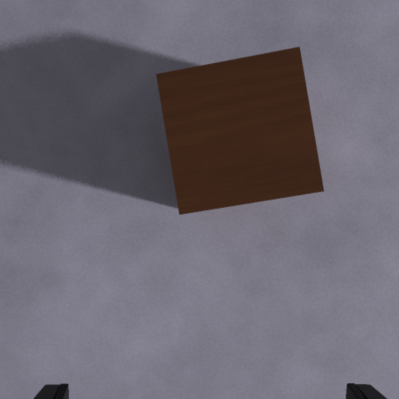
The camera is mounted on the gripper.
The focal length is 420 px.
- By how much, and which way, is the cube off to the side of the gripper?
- Right 1.3 centimetres.
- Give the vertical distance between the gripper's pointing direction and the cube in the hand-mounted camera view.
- Up 6.1 centimetres.
